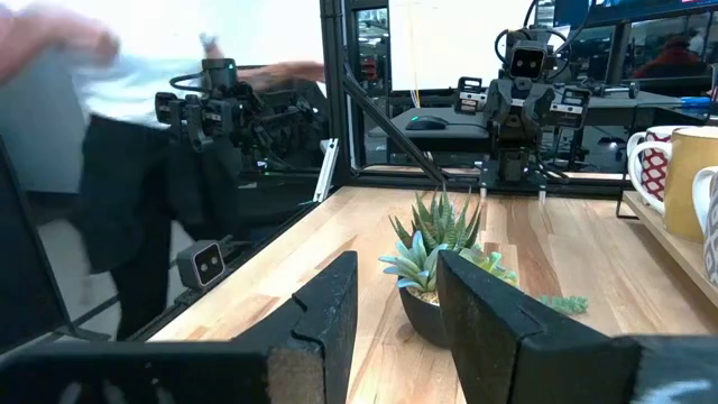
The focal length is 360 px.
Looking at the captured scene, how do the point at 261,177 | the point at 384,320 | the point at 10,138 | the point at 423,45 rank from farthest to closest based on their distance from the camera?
the point at 10,138 → the point at 423,45 → the point at 261,177 → the point at 384,320

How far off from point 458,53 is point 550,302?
3.04 meters

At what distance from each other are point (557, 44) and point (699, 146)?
278mm

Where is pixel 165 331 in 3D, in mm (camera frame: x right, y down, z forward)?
(-208, 134, 376)

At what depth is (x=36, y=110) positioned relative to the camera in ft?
10.60

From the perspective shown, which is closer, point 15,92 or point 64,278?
point 64,278

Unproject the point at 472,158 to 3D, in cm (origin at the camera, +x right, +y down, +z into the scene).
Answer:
(31.1, -12.8, 105.2)

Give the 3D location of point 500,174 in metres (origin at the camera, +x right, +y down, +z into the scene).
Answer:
(0.273, -0.057, 0.733)

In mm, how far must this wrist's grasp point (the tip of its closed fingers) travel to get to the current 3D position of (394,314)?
296

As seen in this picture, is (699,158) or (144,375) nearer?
(144,375)

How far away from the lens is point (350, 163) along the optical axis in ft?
2.69

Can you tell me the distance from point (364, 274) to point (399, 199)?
284 millimetres

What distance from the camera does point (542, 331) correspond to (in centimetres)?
6.1

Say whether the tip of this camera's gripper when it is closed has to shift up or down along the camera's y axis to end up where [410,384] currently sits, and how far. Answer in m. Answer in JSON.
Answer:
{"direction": "down", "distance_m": 0.132}

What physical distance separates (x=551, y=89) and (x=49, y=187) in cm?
448.0

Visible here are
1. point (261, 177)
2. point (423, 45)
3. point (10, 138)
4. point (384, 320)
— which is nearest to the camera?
point (384, 320)

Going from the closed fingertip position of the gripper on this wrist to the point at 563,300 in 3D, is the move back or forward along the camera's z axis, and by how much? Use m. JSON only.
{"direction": "forward", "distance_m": 0.279}

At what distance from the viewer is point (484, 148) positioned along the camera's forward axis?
102.7 cm

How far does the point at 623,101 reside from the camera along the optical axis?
2.896 ft

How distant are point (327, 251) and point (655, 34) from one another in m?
3.00

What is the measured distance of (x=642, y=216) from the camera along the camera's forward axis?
1.619 ft

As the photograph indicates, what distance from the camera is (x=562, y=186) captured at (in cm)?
69.4

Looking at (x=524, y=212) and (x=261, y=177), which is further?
(x=261, y=177)

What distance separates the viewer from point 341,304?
7.0 cm

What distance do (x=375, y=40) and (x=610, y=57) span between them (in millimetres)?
2420

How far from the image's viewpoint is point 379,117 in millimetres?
762

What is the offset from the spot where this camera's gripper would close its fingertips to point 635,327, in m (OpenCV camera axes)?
(0.251, 0.102, 0.240)
